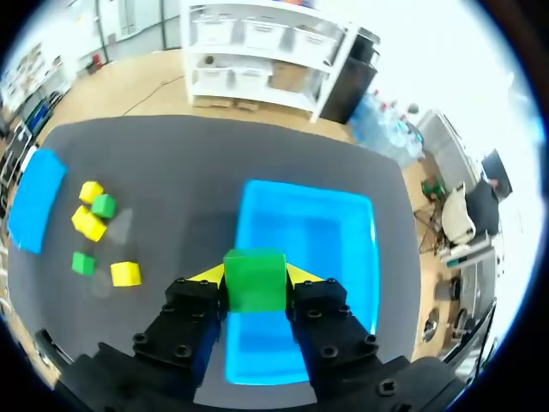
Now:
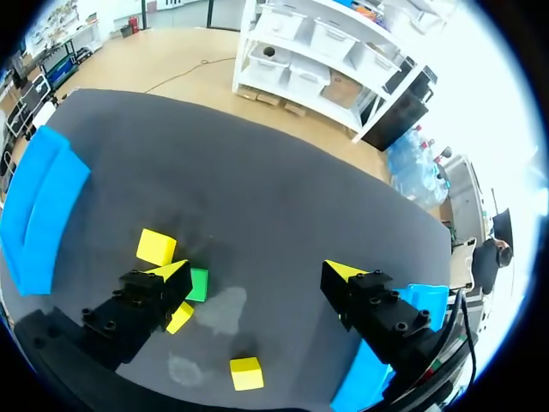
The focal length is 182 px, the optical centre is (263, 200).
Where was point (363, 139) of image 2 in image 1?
[321, 117]
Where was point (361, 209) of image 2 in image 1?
[227, 146]
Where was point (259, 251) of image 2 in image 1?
[143, 185]
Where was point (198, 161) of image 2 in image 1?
[120, 147]
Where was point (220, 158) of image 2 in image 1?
[131, 142]
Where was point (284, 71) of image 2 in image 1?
[228, 74]
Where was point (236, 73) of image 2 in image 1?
[188, 86]
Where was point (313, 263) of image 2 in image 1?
[177, 187]
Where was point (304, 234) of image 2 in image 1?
[172, 170]
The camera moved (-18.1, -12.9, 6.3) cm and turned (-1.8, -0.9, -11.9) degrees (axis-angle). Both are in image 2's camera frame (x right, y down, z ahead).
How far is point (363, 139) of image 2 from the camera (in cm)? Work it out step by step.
Match in image 1: (321, 117)
Lens distortion: too large to triangulate
Estimated depth ≈ 138.0 cm
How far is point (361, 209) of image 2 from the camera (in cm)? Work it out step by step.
Match in image 1: (227, 146)
Lens distortion: too large to triangulate
Estimated depth ≈ 24.1 cm
